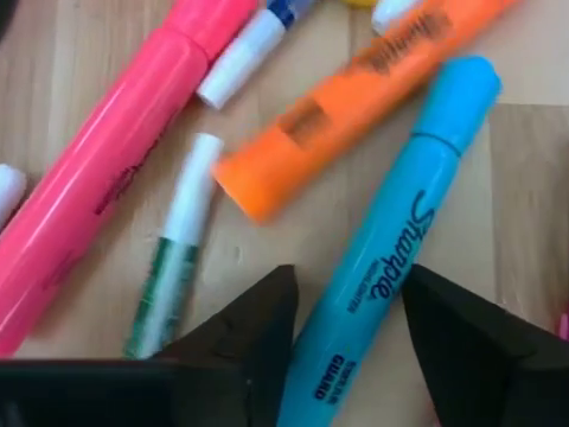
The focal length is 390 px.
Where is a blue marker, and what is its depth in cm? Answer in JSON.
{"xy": [350, 312], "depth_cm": 9.1}
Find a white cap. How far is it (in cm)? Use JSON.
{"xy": [241, 58], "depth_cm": 10.3}
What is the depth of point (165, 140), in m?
0.107
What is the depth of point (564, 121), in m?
0.113
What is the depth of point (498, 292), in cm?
10.8
